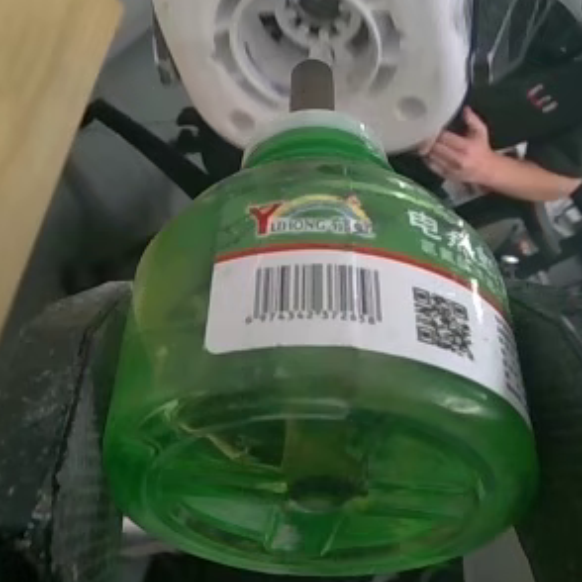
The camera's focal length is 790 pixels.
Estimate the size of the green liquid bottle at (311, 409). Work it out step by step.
Actual span ≈ 5.4 cm
Endpoints: (261, 142), (342, 574)
Span in the image = sqrt((342 - 261)^2 + (574 - 142)^2) = 440 px
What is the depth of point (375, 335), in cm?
6.6
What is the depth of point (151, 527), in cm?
8.2
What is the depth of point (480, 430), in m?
0.067
